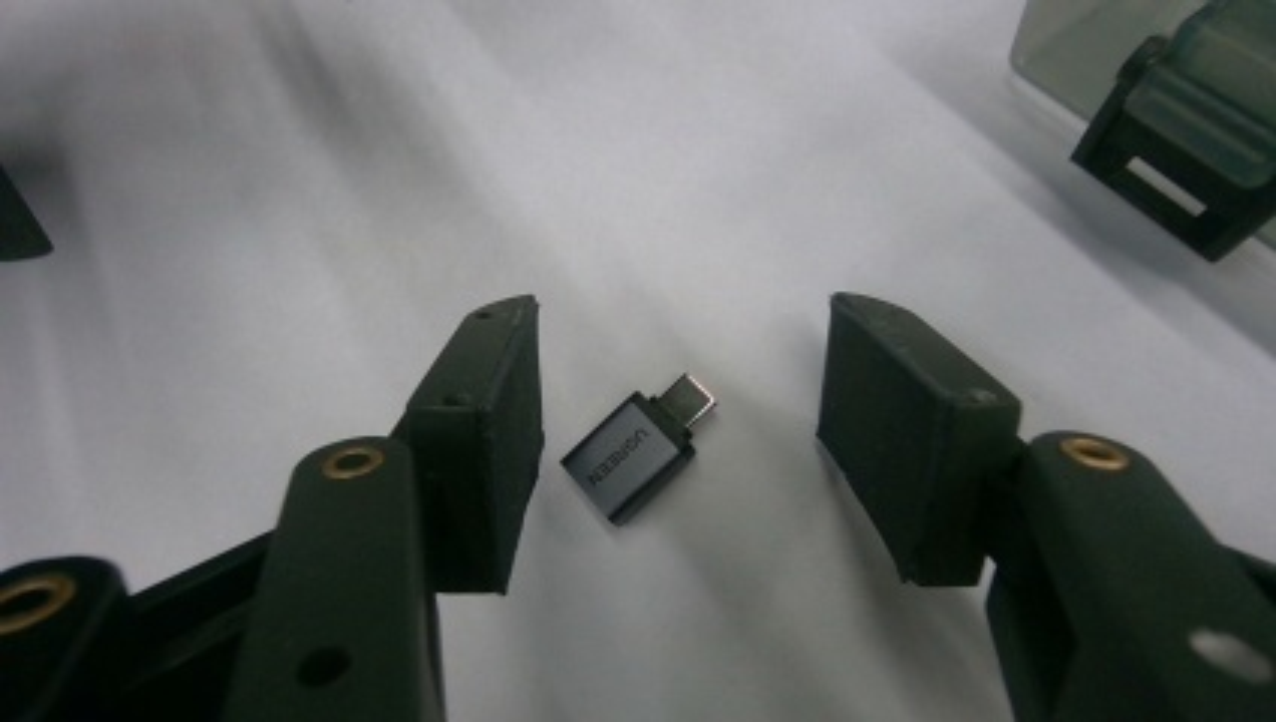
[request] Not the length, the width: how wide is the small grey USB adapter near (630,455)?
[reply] 1.4 centimeters.
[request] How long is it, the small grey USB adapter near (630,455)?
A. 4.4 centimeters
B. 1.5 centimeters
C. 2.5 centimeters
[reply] C
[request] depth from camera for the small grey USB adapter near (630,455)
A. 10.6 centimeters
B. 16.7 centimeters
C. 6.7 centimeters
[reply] A
